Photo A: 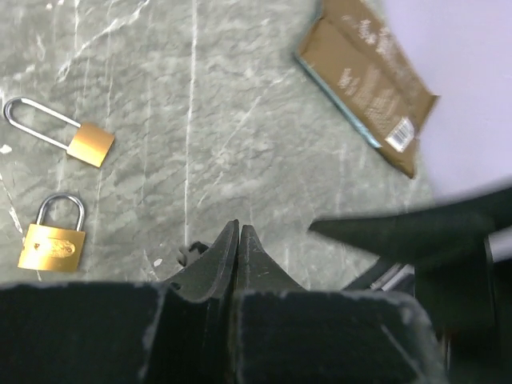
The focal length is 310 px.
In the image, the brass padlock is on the left.
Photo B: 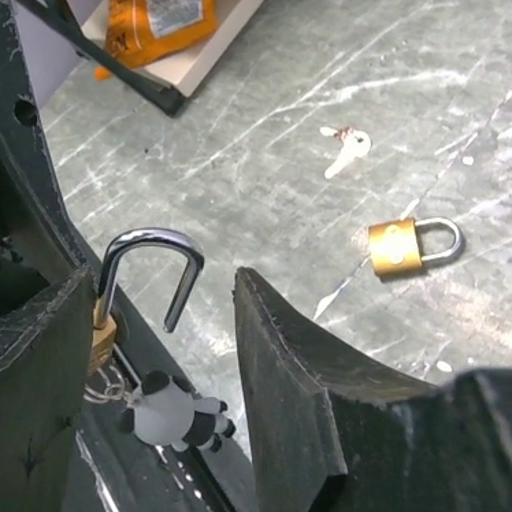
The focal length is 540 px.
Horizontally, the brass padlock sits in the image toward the right.
